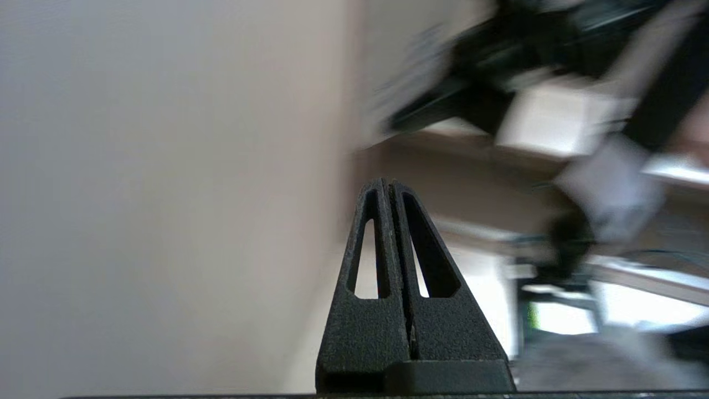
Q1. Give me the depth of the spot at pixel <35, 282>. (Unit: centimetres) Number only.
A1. 24.0

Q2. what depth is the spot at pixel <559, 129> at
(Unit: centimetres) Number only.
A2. 106.0

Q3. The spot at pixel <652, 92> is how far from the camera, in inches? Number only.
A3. 15.4

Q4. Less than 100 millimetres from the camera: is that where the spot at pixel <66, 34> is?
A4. no

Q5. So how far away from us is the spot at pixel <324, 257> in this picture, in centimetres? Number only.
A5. 104.9

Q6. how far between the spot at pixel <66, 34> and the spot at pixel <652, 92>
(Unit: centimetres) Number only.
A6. 53.5

